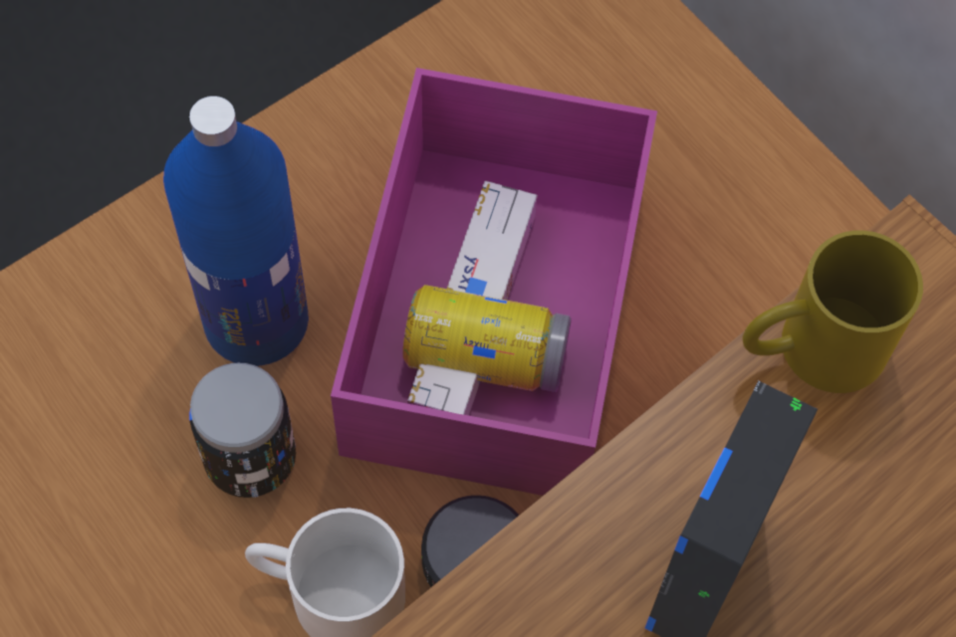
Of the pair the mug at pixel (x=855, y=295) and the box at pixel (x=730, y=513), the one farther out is the mug.
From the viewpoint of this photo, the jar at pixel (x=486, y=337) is 136 cm away.
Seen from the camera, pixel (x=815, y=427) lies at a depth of 110 cm.
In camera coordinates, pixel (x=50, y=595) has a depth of 133 cm.
